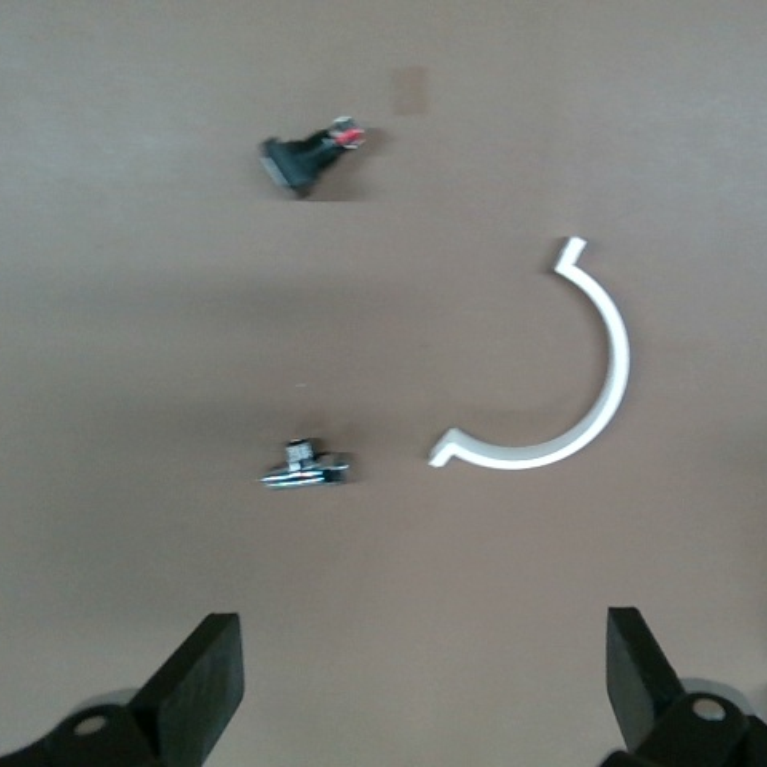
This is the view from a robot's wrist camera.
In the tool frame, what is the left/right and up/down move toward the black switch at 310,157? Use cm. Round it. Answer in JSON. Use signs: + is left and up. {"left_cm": 9, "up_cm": 19}
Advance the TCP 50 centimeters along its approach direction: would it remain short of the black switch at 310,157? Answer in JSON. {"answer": false}
